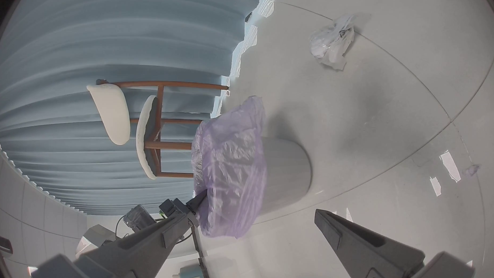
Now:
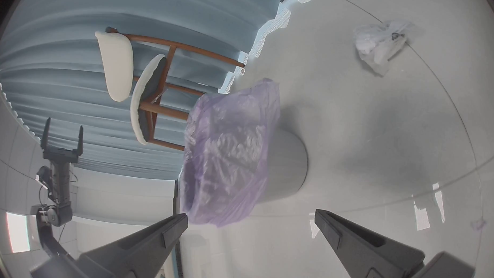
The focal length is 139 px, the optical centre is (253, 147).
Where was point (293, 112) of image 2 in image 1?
[278, 120]
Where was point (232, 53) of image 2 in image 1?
[214, 79]
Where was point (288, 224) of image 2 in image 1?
[297, 218]
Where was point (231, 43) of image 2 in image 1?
[211, 70]
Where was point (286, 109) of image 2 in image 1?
[272, 118]
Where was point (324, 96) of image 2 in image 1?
[300, 100]
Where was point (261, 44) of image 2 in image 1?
[238, 65]
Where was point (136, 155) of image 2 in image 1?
[146, 192]
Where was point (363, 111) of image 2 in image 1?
[333, 105]
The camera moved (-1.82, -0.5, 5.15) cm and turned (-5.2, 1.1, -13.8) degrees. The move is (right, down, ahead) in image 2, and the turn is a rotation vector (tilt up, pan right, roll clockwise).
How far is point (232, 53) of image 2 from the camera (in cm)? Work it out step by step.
Match in image 1: (214, 79)
Lens distortion: too large to triangulate
Depth by eye ≈ 69.3 cm
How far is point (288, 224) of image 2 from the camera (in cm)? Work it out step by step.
Match in image 1: (297, 218)
Lens distortion: too large to triangulate
Depth by eye ≈ 33.1 cm
